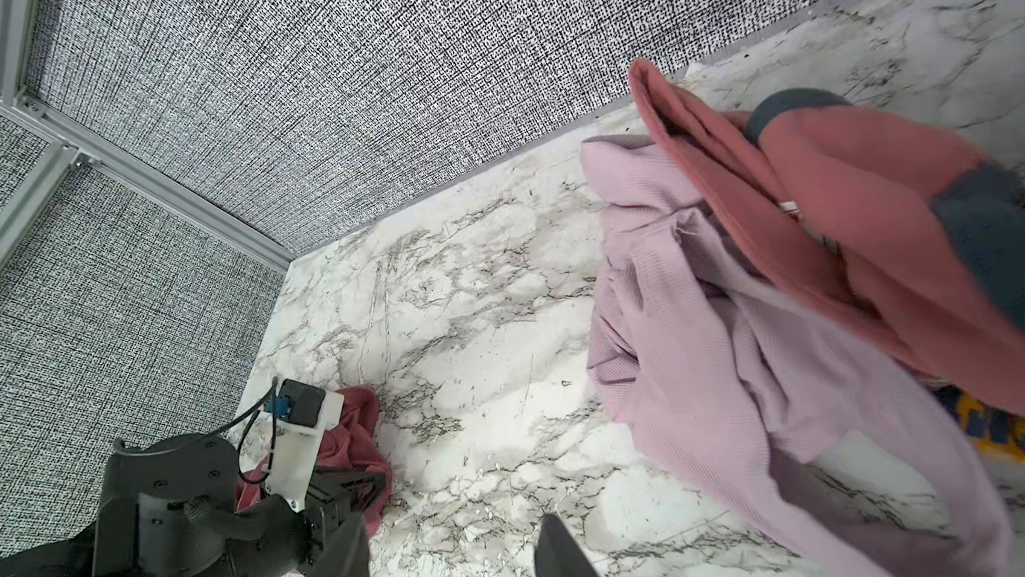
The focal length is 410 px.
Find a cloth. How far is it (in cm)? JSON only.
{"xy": [935, 281], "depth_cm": 12.2}
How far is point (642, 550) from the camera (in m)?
0.259
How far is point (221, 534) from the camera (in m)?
0.254
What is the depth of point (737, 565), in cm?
22.7
